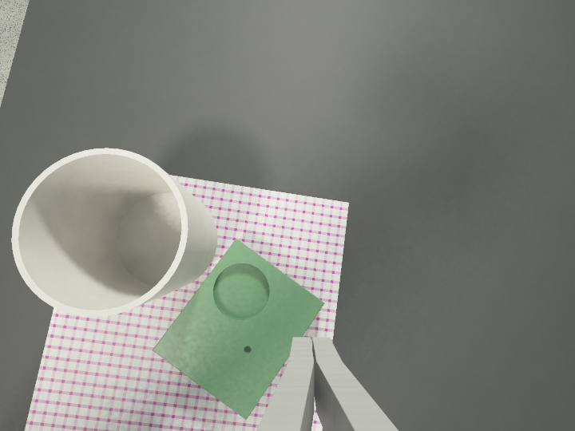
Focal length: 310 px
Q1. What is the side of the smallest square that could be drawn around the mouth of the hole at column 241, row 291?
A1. 0.04 metres

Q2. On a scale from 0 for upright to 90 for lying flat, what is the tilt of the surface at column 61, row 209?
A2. 0 deg

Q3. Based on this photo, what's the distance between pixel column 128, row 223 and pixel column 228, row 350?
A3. 0.14 metres

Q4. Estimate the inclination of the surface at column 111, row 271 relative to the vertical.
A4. 1 deg

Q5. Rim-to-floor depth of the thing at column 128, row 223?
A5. 0.10 metres

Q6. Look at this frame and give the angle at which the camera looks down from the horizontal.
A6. 82 deg

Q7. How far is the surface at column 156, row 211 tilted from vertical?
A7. 90 deg

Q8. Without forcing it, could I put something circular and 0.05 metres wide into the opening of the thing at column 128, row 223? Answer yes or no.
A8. yes

